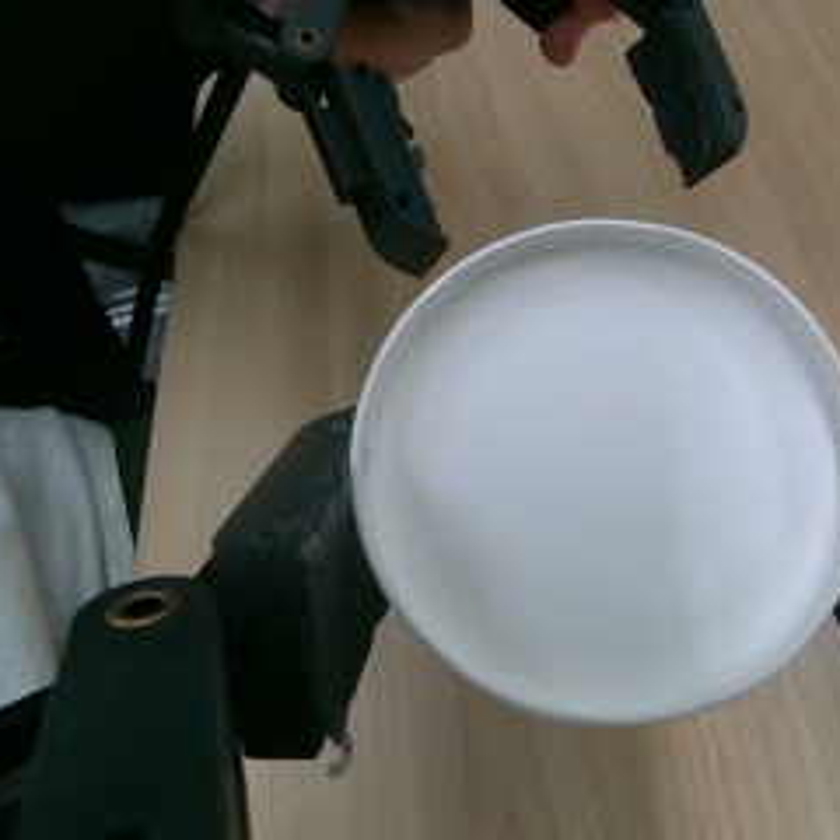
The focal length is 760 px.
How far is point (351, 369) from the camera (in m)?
0.309
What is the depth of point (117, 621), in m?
0.066
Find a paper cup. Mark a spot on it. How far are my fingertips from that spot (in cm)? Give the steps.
Where the fingertips would meet: at (597, 464), depth ≈ 11.2 cm
Paper cup: at (614, 463), depth ≈ 8.2 cm
Forward = object depth − fingertip depth = 8.2 − 11.2 = -3.0 cm
Right of the fingertips ≈ -0.1 cm
Down from the fingertips ≈ -0.2 cm
Straight-line distance = √(forward² + right² + down²) = √((-3.0)² + (-0.1)² + (-0.2)²) = 3.0 cm
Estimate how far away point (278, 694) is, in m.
0.071
